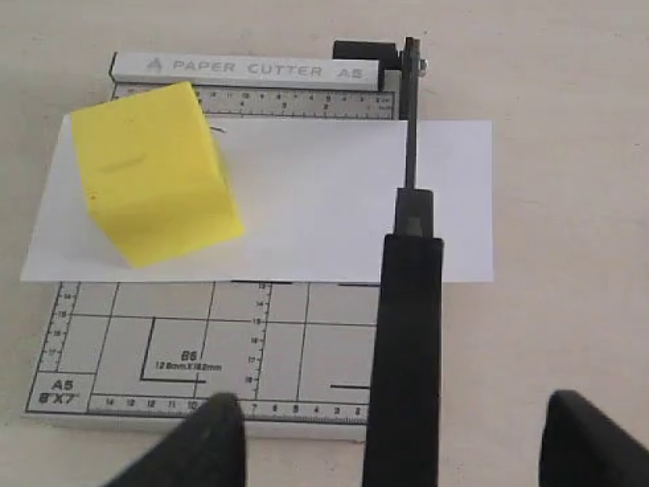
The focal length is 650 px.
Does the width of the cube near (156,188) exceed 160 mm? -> no
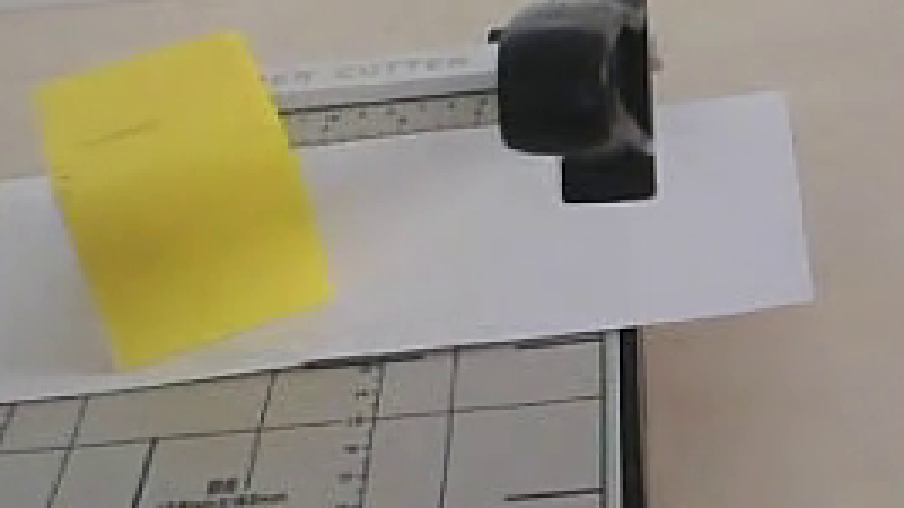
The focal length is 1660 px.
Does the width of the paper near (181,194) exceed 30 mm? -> yes
